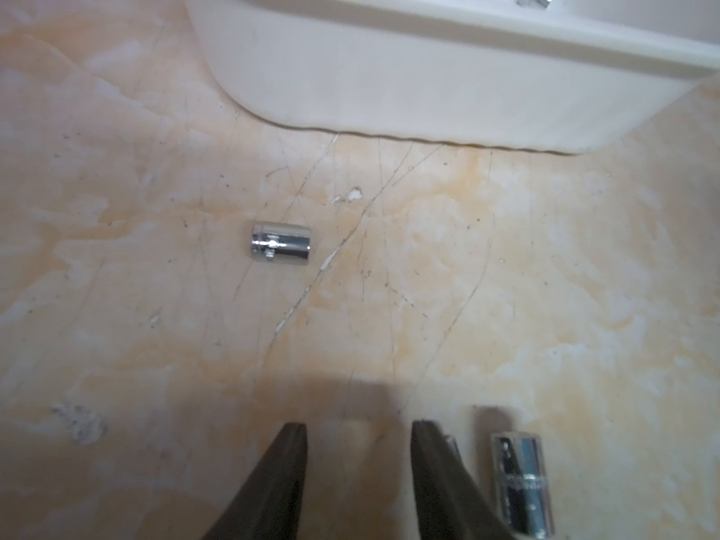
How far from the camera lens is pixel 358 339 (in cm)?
11.5

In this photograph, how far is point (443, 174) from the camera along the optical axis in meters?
0.149

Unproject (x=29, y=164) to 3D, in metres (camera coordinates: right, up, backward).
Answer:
(-0.123, 0.037, -0.111)

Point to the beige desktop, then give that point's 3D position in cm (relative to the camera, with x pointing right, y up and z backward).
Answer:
(576, 279), at (10.3, -0.4, -14.6)

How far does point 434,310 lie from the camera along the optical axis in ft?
0.411

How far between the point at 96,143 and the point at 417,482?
164 mm

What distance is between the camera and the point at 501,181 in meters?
0.156

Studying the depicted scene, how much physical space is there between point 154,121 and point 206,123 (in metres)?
0.020

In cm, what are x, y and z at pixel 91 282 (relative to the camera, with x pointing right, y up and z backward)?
(-9.2, -0.4, -10.3)

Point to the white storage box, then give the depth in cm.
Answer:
[436,83], 10.8 cm

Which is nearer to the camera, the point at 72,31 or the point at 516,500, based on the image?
the point at 516,500

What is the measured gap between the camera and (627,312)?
0.477ft

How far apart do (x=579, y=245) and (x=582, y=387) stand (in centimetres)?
6.5

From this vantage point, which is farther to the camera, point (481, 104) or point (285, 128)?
point (285, 128)

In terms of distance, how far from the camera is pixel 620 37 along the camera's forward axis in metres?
0.094

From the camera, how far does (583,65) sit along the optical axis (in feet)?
0.335

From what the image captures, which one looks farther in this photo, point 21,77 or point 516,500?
point 21,77

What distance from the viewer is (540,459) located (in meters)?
0.102

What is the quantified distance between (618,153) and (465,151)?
4.08 inches
